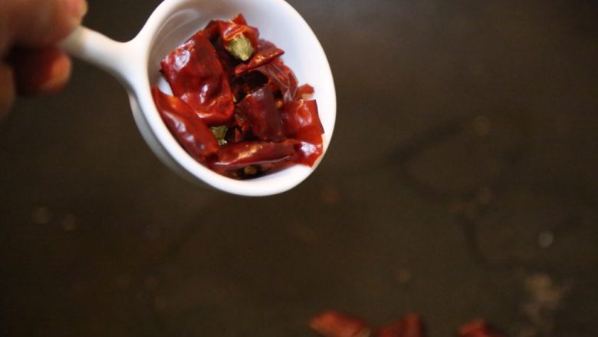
distance camera the chili pepper piece seen at [200, 79]
Measure in cm. Answer in JSON.

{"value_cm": 21.0}

Say whether point [2, 19] is located less than 40 cm from the camera that shot this. Answer in JSON.

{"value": true}

is point [266, 148] nearer to camera compared to point [47, 22]
Answer in JSON.

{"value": false}

Let me know the depth of point [229, 151]. Measure in cm. Answer in JSON.

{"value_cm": 20.9}

Based on this photo, what's the distance between point [266, 148] and the chili pepper piece seen at [200, 79]? Measure in cm. Answer in JSON.

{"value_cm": 2.2}

